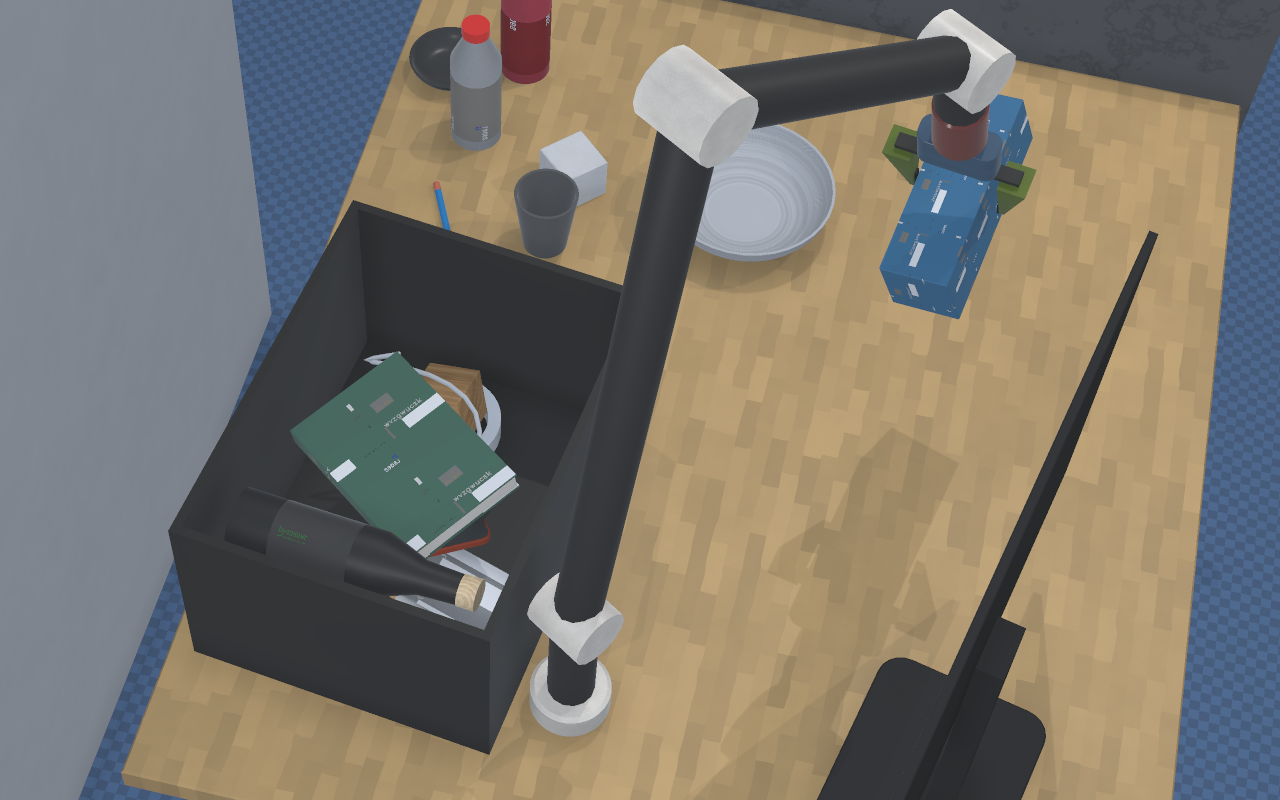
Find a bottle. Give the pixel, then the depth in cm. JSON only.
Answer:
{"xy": [344, 550], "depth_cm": 200.5}

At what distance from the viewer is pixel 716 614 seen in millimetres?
2224

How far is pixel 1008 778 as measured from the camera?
2131mm

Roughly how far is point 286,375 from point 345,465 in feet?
0.36

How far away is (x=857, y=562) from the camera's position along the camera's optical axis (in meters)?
2.27

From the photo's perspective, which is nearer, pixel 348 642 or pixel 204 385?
pixel 348 642

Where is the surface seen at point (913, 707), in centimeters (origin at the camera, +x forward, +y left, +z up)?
(216.7, -25.9, -29.1)

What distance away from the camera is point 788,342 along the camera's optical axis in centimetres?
241.4

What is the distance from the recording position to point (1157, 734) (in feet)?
7.14

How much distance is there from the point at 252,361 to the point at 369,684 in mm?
1391

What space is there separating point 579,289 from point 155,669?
47.42 inches

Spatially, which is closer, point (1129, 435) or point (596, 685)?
point (596, 685)

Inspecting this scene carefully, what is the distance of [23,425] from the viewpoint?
2.48 m

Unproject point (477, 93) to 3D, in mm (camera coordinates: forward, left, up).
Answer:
(2461, 175, 329)

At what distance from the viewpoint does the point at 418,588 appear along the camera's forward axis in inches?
79.11

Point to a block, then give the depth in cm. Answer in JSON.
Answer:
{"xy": [577, 164], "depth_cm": 246.6}

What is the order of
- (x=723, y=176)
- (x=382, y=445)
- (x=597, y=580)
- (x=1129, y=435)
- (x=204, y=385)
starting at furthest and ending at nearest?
(x=204, y=385) → (x=723, y=176) → (x=1129, y=435) → (x=382, y=445) → (x=597, y=580)

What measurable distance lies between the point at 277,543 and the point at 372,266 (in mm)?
366

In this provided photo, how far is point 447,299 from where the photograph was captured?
89.36 inches
